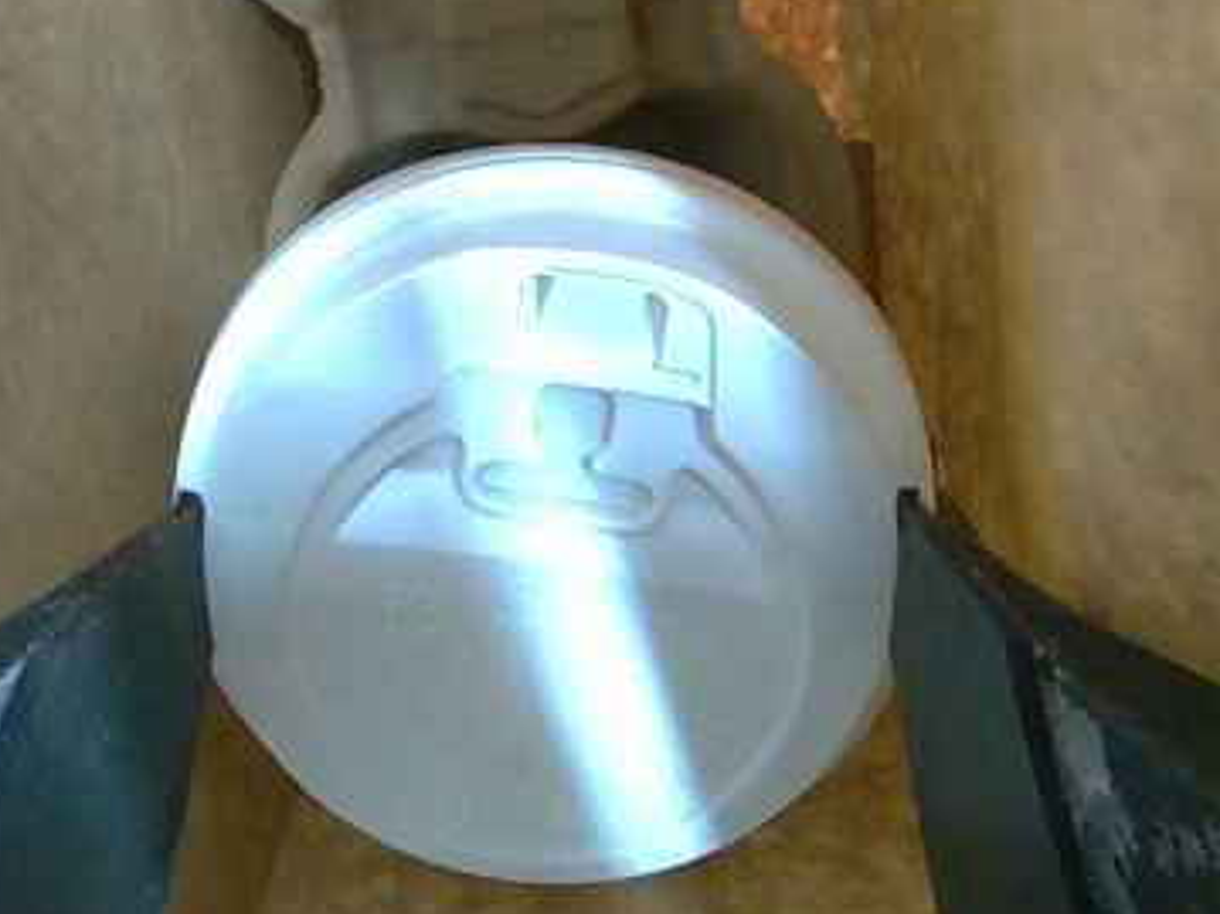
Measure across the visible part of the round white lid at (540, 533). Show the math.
True size ≈ 8.3 cm
Edges: (466, 867), (625, 154)
Size in the image = sqrt((625 - 466)^2 + (867 - 154)^2) = 731 px
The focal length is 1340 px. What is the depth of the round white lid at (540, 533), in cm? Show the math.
Depth = focal length * true size / size in the image = 1340 * 8.3 / 731 = 15.2 cm
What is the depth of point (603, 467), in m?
0.14
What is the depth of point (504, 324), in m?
0.14
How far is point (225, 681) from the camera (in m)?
0.15
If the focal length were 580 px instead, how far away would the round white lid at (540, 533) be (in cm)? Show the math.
Depth = focal length * true size / size in the image = 580 * 8.3 / 731 = 6.6 cm
